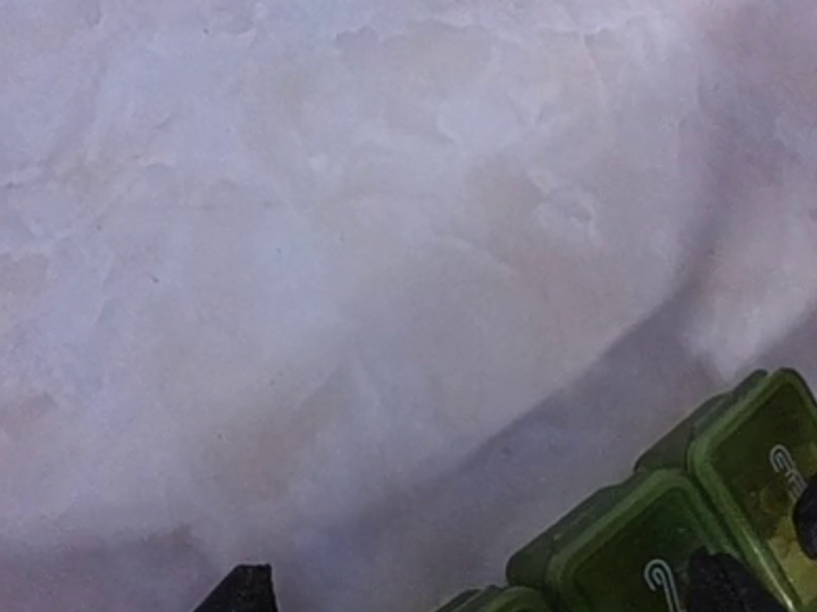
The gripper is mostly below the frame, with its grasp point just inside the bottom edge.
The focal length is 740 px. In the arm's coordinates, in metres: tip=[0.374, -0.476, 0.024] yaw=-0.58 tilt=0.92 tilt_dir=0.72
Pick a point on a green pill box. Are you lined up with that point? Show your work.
Green pill box: at (611, 565)
Where the gripper would land if lowered vertically: (481, 597)
Offset right in the image ≈ 0.017 m
Offset up in the image ≈ 0.004 m
Image right, in the arm's axes = (cos(yaw), sin(yaw)) = (cos(-0.58), sin(-0.58)) = (0.836, -0.548)
Image up, in the arm's axes = (-sin(yaw), cos(yaw)) = (0.548, 0.836)
Move = offset right × image right + offset up × image up = 0.017 × (0.836, -0.548) + 0.004 × (0.548, 0.836) = (0.016, -0.006) m
Goal = tip + move = (0.374, -0.476) + (0.016, -0.006) = (0.390, -0.482) m
Length of the move = √(0.016² + (-0.006)²) = 0.017 m
Lined up (within 0.02 m)? 0.017 < 0.02, so yes
